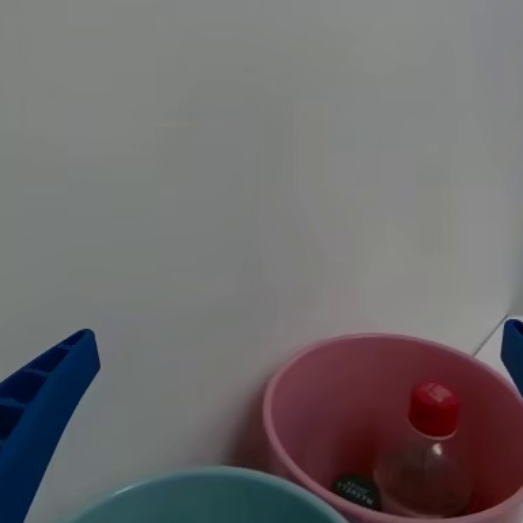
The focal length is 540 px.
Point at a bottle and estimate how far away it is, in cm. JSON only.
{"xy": [432, 473], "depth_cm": 34.8}
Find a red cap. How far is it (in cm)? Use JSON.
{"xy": [432, 409], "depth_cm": 34.4}
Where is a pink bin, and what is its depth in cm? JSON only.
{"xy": [326, 412], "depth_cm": 39.1}
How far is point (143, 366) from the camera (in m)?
0.271
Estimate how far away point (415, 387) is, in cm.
36.1
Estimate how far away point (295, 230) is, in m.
0.349
